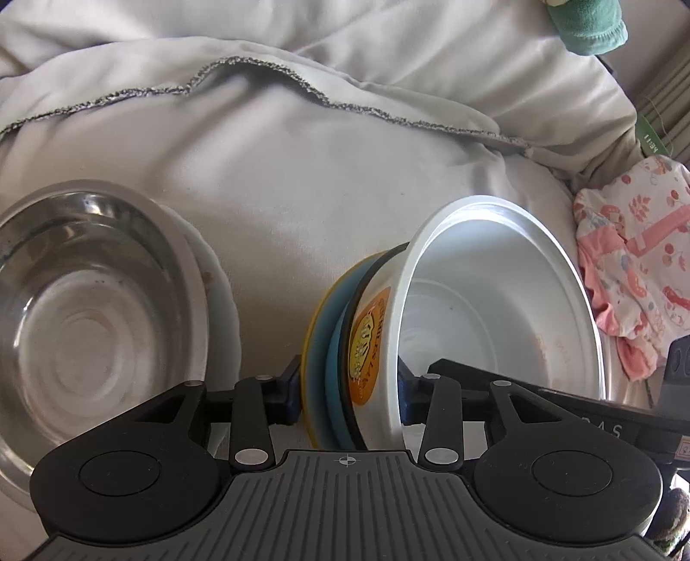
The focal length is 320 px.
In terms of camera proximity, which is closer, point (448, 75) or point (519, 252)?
point (519, 252)

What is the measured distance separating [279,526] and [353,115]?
37.4 cm

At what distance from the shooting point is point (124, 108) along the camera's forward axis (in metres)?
0.229

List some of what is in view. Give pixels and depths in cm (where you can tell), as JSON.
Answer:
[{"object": "grey blanket", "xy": [301, 181], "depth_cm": 26.1}, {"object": "green cloth", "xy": [591, 26]}, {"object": "white bowl", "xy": [495, 294], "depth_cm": 17.0}, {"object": "blue bowl", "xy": [334, 350]}, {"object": "white plate", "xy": [217, 281]}, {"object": "steel bowl", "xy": [95, 311], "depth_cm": 15.2}]

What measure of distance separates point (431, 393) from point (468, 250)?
9.4 cm

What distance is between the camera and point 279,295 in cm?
21.0

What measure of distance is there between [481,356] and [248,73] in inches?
14.27

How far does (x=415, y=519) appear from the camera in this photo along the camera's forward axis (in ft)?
0.139

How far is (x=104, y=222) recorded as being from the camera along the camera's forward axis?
5.62 inches

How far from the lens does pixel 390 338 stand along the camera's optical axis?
0.089 m

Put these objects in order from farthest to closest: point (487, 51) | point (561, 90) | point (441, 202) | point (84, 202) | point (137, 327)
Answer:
point (561, 90)
point (487, 51)
point (441, 202)
point (137, 327)
point (84, 202)

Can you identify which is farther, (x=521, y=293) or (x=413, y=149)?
(x=413, y=149)

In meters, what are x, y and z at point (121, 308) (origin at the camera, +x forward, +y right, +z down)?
(0.160, -0.134, 0.014)

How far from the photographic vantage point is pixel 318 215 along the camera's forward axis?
251 mm

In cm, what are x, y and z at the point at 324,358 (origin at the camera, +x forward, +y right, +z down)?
(11.3, -0.7, 2.6)

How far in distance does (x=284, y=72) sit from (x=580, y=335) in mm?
343

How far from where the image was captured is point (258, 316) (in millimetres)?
199

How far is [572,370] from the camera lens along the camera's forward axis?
144 millimetres
